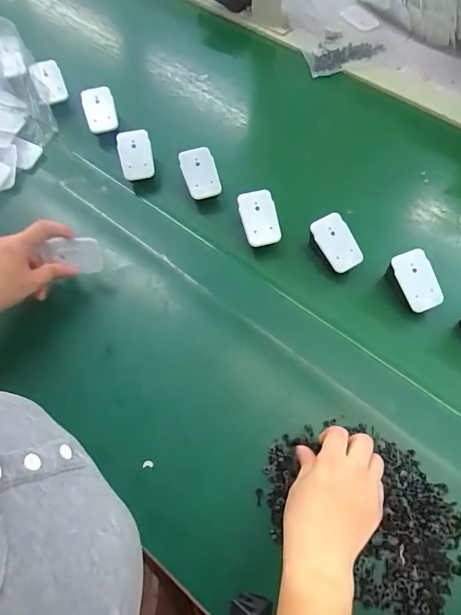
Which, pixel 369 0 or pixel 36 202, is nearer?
pixel 36 202

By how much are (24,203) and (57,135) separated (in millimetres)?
125

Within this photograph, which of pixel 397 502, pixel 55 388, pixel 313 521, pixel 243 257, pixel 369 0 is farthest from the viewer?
pixel 369 0

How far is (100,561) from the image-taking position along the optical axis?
9.92 inches

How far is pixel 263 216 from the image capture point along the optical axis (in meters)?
0.499

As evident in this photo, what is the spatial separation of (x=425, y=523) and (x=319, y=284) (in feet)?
0.881

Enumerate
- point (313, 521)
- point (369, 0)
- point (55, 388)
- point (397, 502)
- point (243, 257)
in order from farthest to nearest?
point (369, 0), point (243, 257), point (55, 388), point (397, 502), point (313, 521)

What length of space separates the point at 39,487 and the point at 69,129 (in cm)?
51.0

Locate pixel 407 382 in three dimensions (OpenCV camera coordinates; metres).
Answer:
(0.198, 0.084, 0.452)

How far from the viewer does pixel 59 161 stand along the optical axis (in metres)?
0.562

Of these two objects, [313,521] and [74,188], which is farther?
[74,188]

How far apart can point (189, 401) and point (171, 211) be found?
0.255 meters

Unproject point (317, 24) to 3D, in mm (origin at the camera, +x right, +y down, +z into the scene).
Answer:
(149, -482, 688)

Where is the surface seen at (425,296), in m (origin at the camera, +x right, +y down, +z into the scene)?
(0.221, -0.013, 0.457)

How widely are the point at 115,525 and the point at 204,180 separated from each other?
40.3cm

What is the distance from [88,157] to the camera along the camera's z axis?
1.858 ft

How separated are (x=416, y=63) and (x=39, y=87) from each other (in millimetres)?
572

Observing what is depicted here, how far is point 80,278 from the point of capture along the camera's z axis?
1.604 ft

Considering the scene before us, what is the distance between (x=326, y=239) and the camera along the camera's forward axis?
485 millimetres

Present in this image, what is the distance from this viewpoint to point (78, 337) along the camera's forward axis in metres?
0.485

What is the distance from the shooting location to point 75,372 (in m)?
0.477

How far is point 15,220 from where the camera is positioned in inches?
20.38
